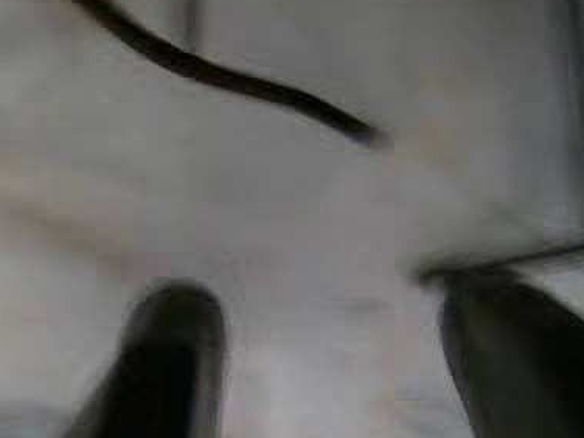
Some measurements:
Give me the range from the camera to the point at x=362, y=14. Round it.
81 centimeters
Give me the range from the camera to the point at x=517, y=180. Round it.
76 centimeters
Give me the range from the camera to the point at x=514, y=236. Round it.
73 centimeters
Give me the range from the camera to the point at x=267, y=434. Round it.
63 centimeters
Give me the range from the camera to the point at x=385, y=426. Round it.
64 centimeters
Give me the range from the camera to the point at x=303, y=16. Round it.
80 centimeters
